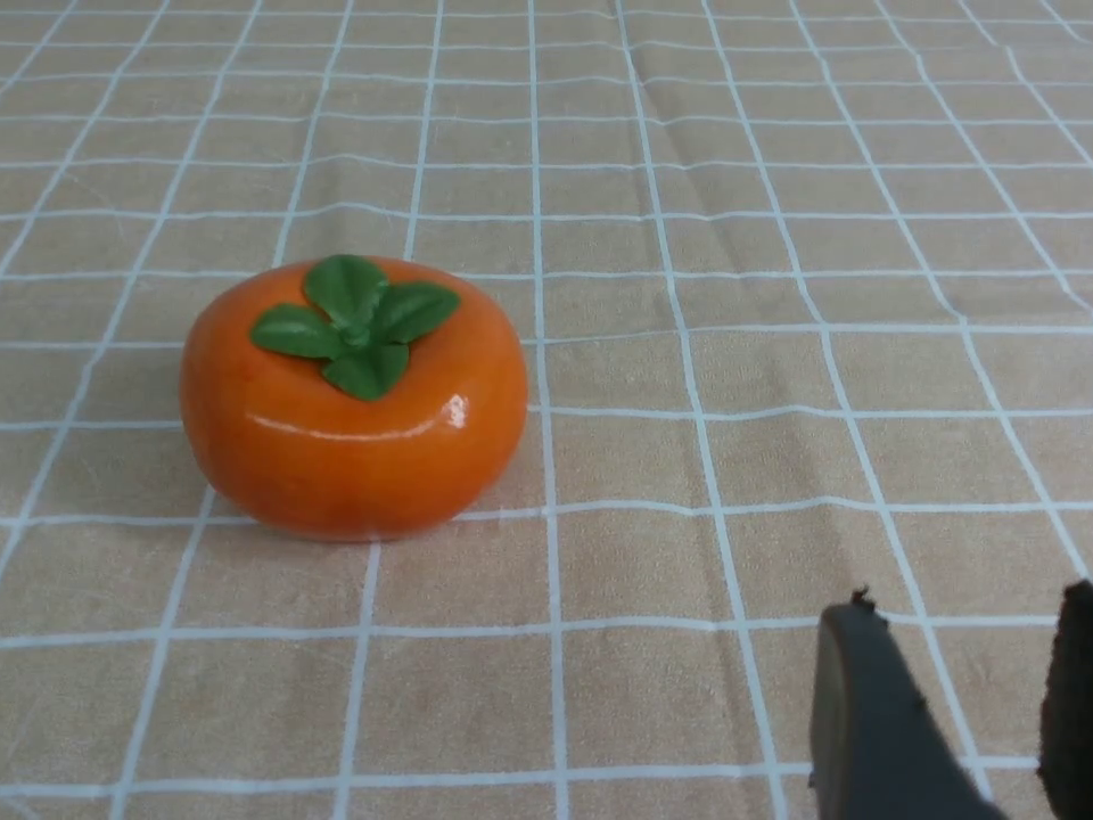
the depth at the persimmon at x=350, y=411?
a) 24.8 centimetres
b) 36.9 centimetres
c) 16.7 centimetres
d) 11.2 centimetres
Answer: a)
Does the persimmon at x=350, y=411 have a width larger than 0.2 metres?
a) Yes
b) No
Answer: b)
